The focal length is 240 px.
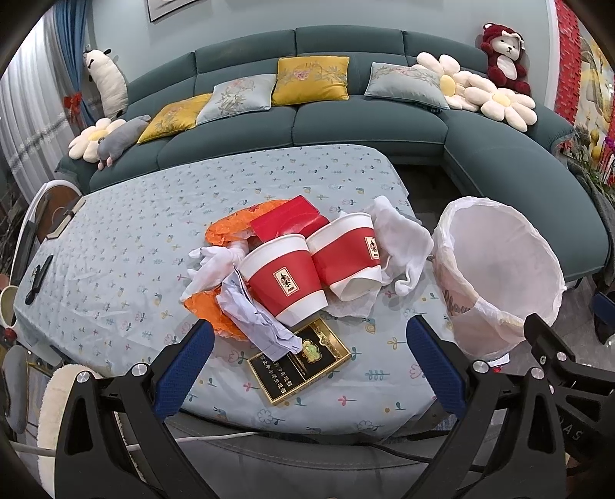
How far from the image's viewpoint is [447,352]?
7.4 centimetres

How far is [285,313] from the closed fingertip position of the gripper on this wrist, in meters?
0.105

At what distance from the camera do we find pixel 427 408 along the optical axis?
175 mm

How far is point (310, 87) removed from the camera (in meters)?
0.986

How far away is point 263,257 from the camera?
24.0cm

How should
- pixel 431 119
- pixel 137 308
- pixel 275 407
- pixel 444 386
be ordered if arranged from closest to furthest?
pixel 444 386
pixel 275 407
pixel 137 308
pixel 431 119

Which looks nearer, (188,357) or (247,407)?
(188,357)

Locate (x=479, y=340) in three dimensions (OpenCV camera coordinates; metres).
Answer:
(0.216, 0.115, 0.224)

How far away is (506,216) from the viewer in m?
0.315

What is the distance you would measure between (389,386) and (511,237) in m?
0.365

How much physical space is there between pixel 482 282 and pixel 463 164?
0.545 m

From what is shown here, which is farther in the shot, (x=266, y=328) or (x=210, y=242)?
(x=210, y=242)

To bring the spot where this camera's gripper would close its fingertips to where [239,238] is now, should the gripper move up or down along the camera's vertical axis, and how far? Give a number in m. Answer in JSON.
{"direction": "up", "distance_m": 0.051}

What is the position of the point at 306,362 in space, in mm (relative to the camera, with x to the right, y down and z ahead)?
(-2, 109, 210)

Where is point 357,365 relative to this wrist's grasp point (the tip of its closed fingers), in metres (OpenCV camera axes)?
(0.049, 0.083, 0.084)

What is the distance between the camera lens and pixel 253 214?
33.4cm

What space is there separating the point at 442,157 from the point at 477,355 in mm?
949

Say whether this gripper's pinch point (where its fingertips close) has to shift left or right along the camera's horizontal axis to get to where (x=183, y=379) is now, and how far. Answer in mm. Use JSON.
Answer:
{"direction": "left", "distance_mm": 49}

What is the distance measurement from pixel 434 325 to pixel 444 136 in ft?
3.138

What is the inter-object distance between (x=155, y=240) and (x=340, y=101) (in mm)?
1010

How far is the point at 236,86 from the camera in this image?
1.023 meters

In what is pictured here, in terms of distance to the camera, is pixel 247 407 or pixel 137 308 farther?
pixel 137 308

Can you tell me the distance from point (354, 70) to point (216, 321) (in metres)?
1.466

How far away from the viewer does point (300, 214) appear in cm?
31.5

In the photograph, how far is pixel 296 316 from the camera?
8.86 inches

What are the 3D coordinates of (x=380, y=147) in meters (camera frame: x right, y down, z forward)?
(0.306, -0.433, 0.909)

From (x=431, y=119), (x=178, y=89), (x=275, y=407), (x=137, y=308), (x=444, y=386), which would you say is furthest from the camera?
(x=178, y=89)
